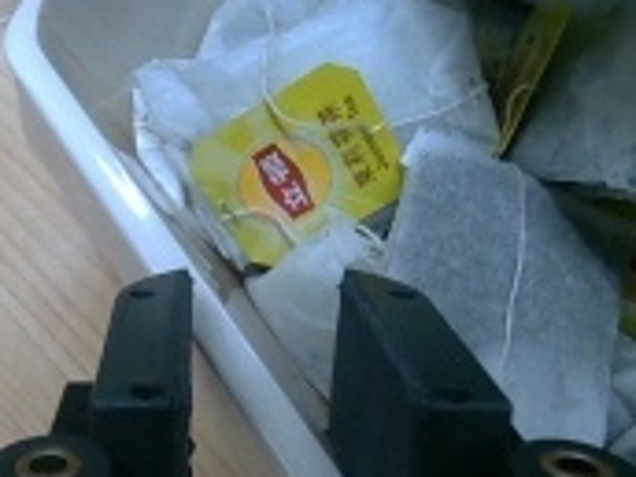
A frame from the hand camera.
The distance between the camera and the spot at <330, 146> comes out to 149 mm.
From the viewpoint, the spot at <24, 316> is farther than the spot at <157, 305> by approximately 80 mm.
The spot at <68, 101> lies at roughly 129 mm from the camera.
Measured from the camera, the spot at <545, 53> is 154 mm away.
The vector from the spot at <574, 371> to the spot at <68, 101> has a length of 94 mm.
The z-distance from the camera to the spot at <586, 142> is 144 mm.
